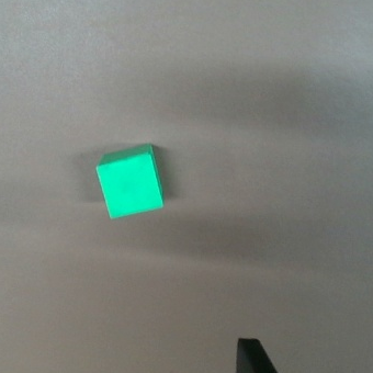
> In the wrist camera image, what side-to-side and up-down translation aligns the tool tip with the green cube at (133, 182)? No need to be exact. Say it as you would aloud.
Six millimetres to the right, sixty-seven millimetres up.
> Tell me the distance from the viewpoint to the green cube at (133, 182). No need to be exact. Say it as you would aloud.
Two hundred fifty-five millimetres.
